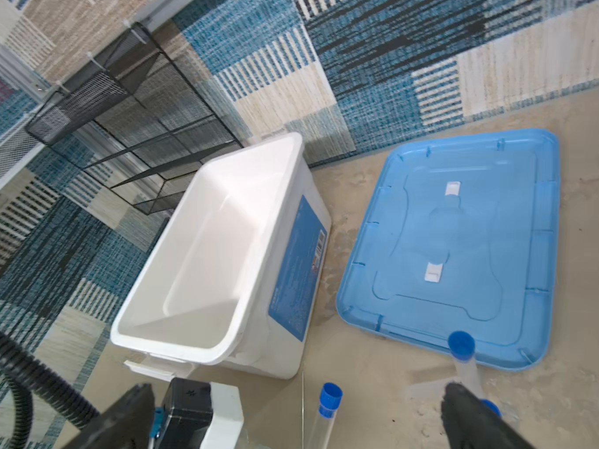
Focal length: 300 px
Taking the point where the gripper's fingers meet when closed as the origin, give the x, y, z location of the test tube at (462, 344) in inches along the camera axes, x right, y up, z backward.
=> (4.4, -0.7, -4.2)
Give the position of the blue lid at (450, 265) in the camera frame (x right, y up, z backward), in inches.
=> (8.0, -1.5, -15.6)
